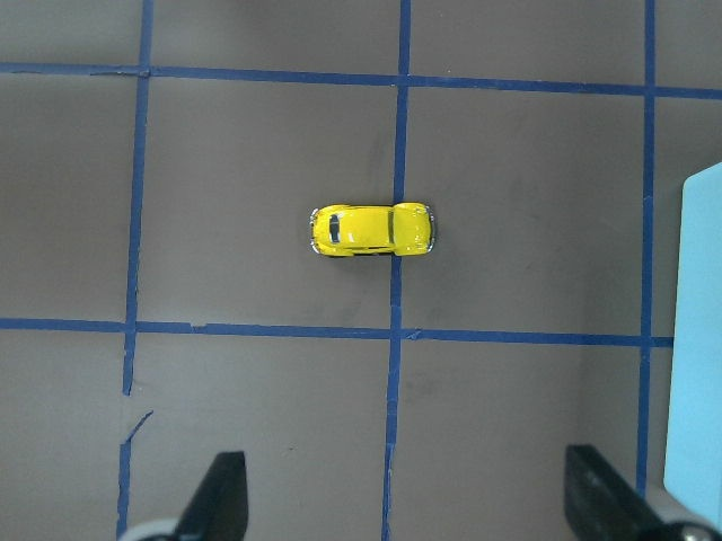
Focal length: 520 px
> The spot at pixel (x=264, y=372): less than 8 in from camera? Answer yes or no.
No
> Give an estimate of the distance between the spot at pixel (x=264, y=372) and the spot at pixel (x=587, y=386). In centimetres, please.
About 30.4 cm
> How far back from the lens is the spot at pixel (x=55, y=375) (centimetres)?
About 48.0 cm
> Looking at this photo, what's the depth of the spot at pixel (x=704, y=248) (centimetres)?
About 45.6 cm
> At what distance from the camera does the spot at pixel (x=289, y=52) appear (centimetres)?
About 49.0 cm
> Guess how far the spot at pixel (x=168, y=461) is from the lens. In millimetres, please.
About 481 mm
